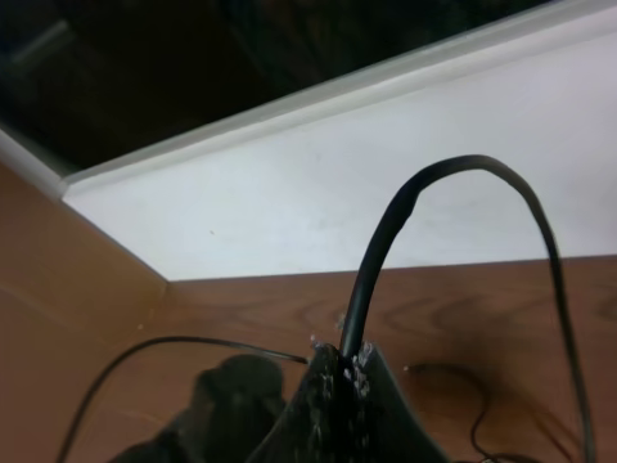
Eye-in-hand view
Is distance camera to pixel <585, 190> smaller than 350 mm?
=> No.
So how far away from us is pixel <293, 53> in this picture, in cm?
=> 117.6
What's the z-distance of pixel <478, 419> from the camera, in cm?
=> 54.9
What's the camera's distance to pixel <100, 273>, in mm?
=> 1091
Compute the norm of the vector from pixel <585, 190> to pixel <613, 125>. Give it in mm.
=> 105
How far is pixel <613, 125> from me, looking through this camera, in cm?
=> 43.5
